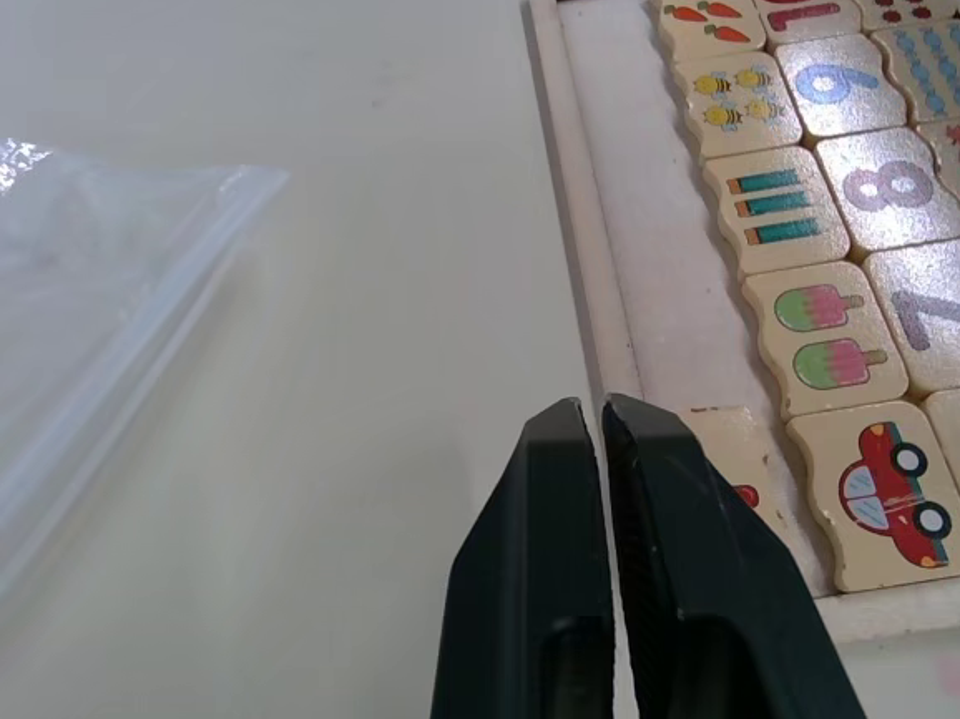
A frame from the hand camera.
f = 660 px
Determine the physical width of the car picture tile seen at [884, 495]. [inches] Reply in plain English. About 1.1in.
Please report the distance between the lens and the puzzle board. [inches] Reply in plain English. The puzzle board sits about 6.1in away.
